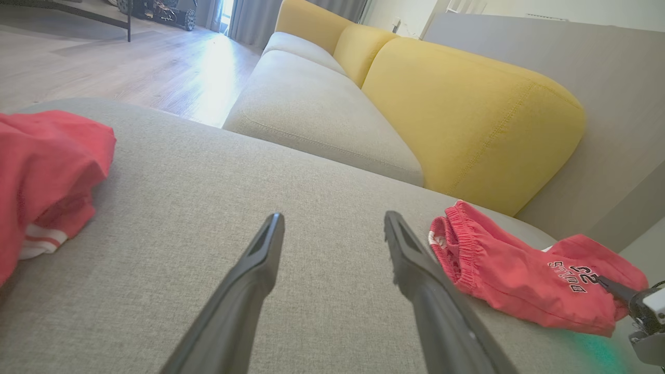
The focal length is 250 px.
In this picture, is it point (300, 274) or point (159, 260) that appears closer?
point (159, 260)

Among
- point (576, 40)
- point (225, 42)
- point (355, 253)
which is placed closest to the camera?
point (355, 253)

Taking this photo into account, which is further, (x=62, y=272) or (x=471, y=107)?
(x=471, y=107)

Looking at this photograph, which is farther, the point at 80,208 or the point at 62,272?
the point at 80,208

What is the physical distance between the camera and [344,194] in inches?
14.27

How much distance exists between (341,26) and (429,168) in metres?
2.285

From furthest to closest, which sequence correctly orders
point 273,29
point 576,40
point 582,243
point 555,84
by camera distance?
point 273,29 > point 576,40 > point 555,84 > point 582,243

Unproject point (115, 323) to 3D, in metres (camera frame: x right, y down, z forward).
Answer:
(-0.136, 0.079, 0.152)

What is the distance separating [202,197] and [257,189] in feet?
0.200

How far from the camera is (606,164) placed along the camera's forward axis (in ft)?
2.042

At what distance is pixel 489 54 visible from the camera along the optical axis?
1091 millimetres

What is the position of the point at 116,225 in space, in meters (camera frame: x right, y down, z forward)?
(-0.175, 0.022, 0.200)

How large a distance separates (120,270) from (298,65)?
1154 mm

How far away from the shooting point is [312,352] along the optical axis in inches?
7.19

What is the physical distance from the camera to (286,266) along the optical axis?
0.750ft

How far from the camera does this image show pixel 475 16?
1233 millimetres

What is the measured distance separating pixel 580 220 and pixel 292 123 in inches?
31.40

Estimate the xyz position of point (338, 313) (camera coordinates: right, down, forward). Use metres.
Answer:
(0.005, 0.097, 0.213)

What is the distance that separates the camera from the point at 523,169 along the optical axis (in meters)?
0.679

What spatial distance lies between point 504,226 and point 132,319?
610 mm

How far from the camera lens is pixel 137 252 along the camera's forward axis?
0.623 ft

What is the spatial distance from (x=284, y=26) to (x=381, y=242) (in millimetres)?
2831

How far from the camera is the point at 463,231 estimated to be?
0.290m
